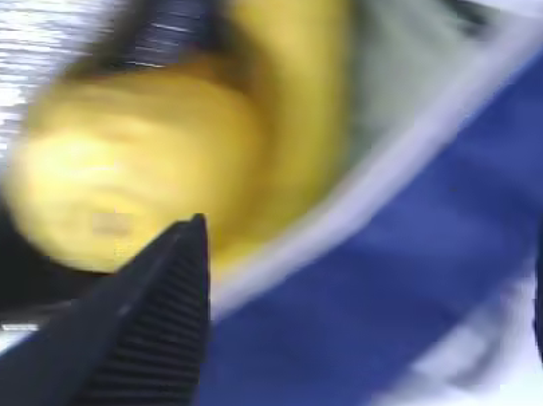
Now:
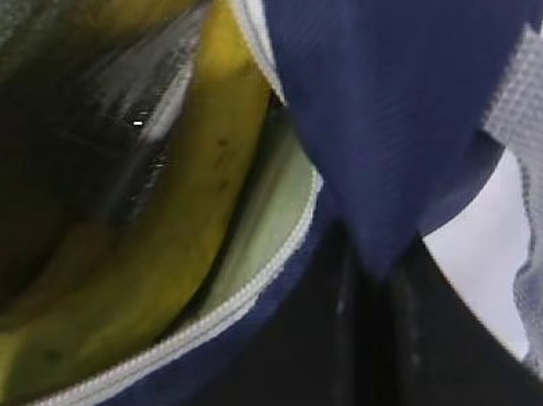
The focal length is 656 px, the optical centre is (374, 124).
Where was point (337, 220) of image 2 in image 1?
on the gripper
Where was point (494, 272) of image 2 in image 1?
out of view
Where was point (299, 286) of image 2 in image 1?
on the gripper
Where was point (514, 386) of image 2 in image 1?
on the gripper
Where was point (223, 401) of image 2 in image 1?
on the gripper
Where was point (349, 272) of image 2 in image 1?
on the gripper
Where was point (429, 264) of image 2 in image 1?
on the gripper
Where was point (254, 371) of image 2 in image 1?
on the gripper
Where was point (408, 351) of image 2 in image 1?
on the gripper
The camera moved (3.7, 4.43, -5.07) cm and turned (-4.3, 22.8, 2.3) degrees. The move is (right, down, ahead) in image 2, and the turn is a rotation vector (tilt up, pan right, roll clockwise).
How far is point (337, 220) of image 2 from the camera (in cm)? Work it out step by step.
Match in image 1: it moves with the camera, so can't triangulate
Depth by eye ≈ 11.5 cm
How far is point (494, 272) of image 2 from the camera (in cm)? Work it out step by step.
Match in image 1: out of view, so can't triangulate
Depth by eye ≈ 35.2 cm
